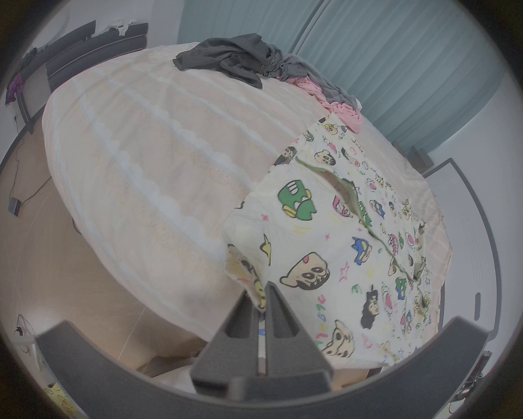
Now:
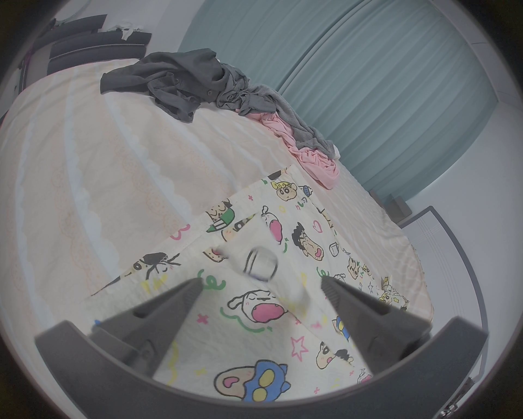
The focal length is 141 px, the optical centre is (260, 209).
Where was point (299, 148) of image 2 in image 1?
[330, 103]
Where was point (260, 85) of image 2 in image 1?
[290, 55]
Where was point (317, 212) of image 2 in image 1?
[351, 142]
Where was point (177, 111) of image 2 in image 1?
[252, 81]
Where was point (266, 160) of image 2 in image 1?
[313, 111]
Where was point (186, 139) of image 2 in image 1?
[268, 99]
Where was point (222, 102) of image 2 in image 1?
[267, 72]
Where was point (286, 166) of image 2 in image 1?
[327, 114]
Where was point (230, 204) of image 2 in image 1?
[309, 132]
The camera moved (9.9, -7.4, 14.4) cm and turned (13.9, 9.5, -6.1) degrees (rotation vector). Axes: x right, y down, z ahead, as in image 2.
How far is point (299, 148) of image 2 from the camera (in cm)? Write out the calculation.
Same point in image 1: (330, 103)
Lens distortion: too large to triangulate
Depth by eye ~ 37.8 cm
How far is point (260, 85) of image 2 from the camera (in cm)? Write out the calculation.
Same point in image 1: (290, 55)
Lens distortion: too large to triangulate
Depth by eye ~ 35.5 cm
